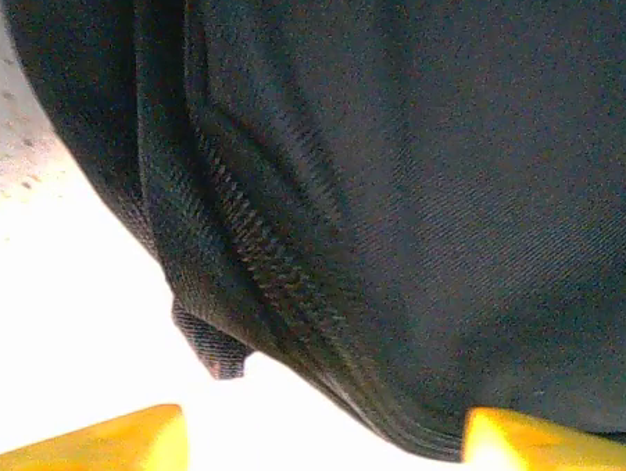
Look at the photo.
Given pixel column 81, row 457 and pixel column 139, row 254, return the one farther from the camera.
Pixel column 139, row 254.
Which is at a greater distance from the camera, pixel column 347, row 464 or pixel column 118, row 468?
Pixel column 347, row 464.
Pick the farther one: pixel column 555, row 466 or pixel column 39, row 334.
Pixel column 39, row 334.
Pixel column 120, row 450 closer than 0.1 m to the lens?
Yes.
Please give distance of pixel column 118, row 468 from pixel column 139, row 254. In metres, please.
0.100 m.
Please determine how far apart pixel column 120, row 450 and pixel column 39, row 334 are. In metres, please.
0.095 m.
